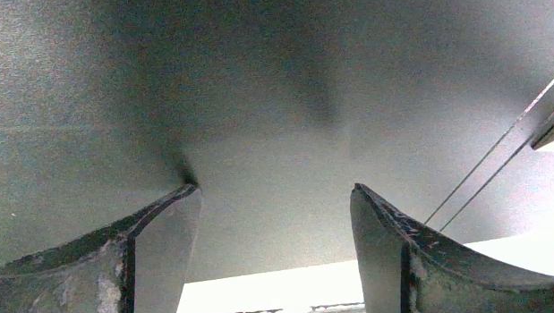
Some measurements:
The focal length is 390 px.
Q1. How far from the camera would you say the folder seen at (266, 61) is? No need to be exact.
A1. 11 cm

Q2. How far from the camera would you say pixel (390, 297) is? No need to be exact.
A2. 9 cm

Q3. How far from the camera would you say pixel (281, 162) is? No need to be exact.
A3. 15 cm

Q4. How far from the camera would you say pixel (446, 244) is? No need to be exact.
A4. 9 cm

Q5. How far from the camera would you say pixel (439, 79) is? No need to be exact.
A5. 13 cm

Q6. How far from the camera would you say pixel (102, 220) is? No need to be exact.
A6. 15 cm

